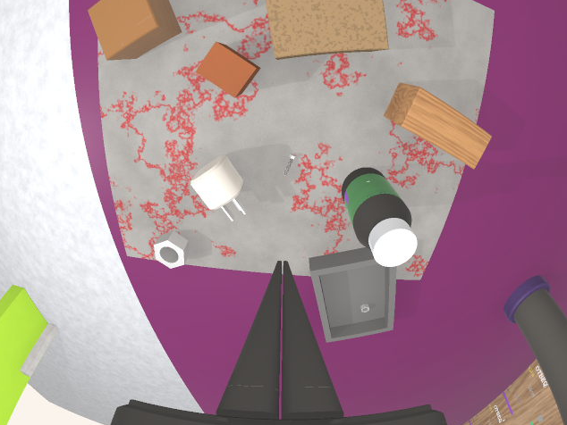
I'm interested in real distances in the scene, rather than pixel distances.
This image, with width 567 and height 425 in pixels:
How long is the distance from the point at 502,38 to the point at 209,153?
0.946 feet

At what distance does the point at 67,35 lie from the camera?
0.65 metres

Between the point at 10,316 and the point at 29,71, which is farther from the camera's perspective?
the point at 10,316

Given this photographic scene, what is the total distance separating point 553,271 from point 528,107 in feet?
0.99

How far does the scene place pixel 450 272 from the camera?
0.968ft

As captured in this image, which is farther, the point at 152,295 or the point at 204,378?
the point at 204,378

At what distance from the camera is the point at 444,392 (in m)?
0.49

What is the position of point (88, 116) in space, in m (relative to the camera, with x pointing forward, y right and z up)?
(0.211, -0.183, 0.091)

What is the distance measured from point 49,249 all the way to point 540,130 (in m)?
1.81

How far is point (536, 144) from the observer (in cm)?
21.1

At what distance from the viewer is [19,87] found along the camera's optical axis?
72.5 centimetres

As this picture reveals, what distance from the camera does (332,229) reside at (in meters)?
0.27

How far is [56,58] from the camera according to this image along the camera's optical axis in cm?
69.2

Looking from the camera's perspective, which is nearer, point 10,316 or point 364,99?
point 364,99

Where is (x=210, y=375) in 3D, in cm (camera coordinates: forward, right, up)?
(42.1, -12.6, -28.3)

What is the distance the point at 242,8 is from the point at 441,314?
0.42 meters

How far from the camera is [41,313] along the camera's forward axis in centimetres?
146.8

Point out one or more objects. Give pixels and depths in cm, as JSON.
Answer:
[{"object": "tray", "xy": [353, 294], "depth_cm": 30.4}, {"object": "nut", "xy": [168, 254], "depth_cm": 27.6}, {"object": "plug", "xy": [219, 185], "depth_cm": 20.5}, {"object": "bottle", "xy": [379, 216], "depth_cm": 17.5}, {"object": "block", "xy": [227, 69], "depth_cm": 16.7}, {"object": "bolt", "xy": [291, 158], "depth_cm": 22.6}]
